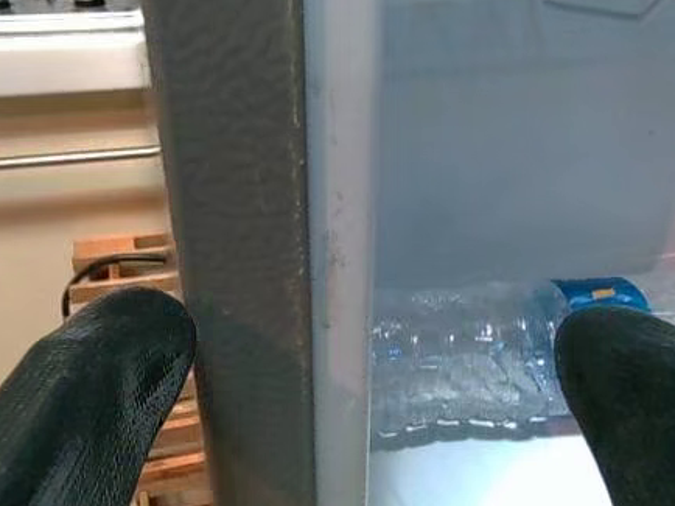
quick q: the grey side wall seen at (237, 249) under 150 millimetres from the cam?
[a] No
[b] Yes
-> b
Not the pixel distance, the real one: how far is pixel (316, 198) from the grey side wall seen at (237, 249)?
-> 15 millimetres.
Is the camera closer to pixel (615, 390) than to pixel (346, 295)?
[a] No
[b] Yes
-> b
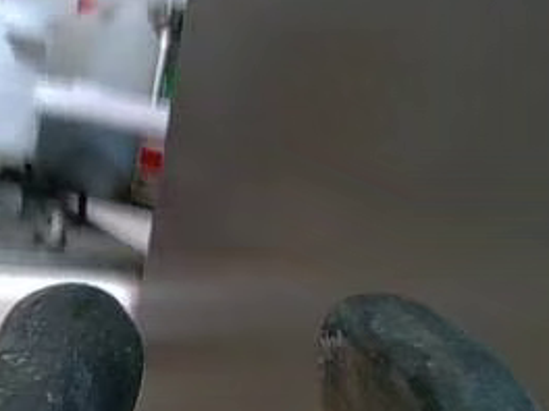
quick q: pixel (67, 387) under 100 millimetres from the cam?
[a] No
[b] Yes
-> b
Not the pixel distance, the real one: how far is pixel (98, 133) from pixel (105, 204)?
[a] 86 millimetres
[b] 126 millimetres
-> a
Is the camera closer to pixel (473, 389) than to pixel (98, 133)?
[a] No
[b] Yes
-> b
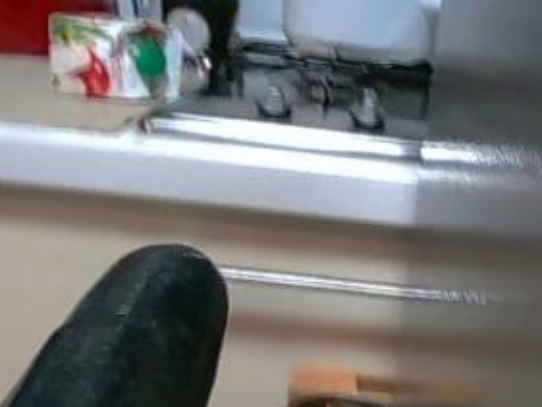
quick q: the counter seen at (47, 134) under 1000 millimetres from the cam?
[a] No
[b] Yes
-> b
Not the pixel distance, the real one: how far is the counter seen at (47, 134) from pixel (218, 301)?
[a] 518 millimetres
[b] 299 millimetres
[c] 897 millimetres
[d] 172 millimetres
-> a
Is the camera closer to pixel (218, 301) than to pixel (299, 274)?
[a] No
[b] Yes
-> b
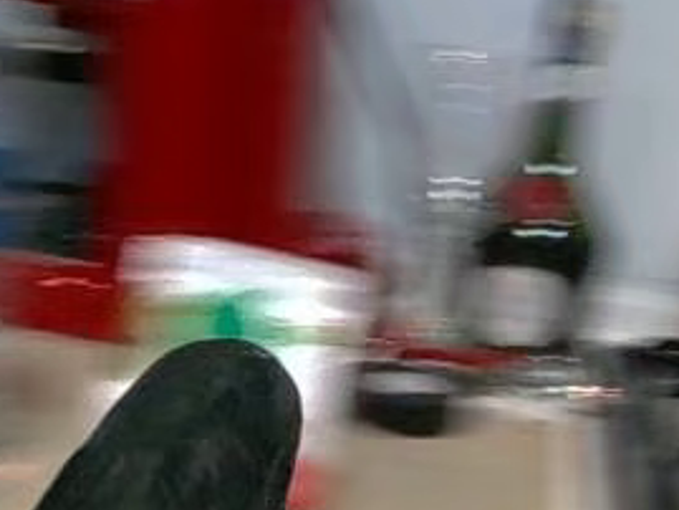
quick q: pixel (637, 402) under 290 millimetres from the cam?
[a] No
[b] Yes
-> a
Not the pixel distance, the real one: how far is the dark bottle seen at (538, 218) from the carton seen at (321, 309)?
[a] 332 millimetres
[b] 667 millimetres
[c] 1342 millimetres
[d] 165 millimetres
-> a
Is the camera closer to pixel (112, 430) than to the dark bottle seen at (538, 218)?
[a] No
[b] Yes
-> b
